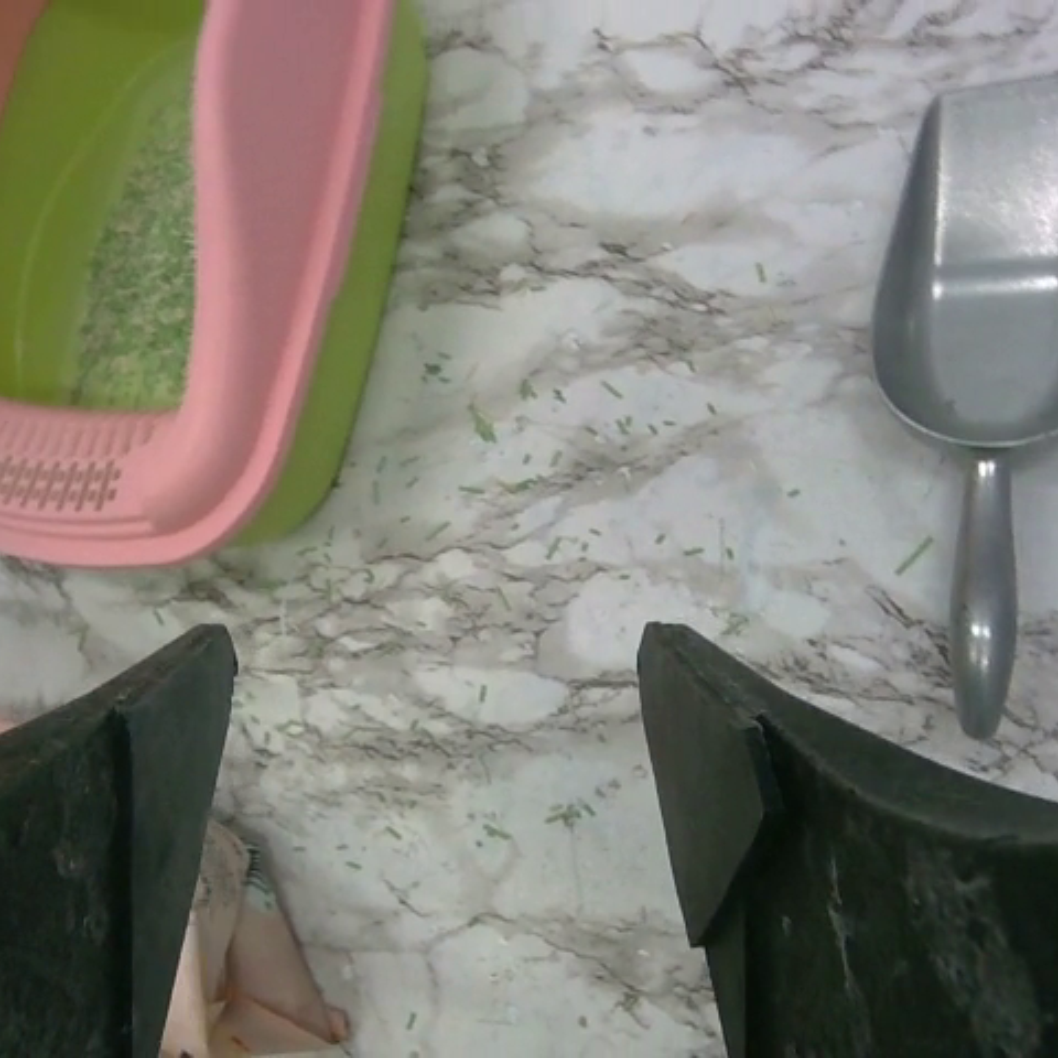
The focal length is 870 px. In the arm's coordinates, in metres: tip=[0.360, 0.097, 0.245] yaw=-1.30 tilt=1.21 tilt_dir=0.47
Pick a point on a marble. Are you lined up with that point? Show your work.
Marble: at (627, 424)
Where the gripper would land if lowered vertically: (712, 717)
Gap right in the image ≈ -0.027 m
Gap up in the image ≈ 0.128 m
Image right, in the arm's axes = (cos(yaw), sin(yaw)) = (cos(-1.30), sin(-1.30)) = (0.267, -0.964)
Image up, in the arm's axes = (-sin(yaw), cos(yaw)) = (0.964, 0.267)
Move = gap right × image right + gap up × image up = -0.027 × (0.267, -0.964) + 0.128 × (0.964, 0.267) = (0.116, 0.060) m
New position = tip + move = (0.360, 0.097) + (0.116, 0.060) = (0.476, 0.157) m
Distance to move = √(0.116² + 0.060²) = 0.131 m
Lined up (within 0.02 m)? 0.131 ≥ 0.02, so no
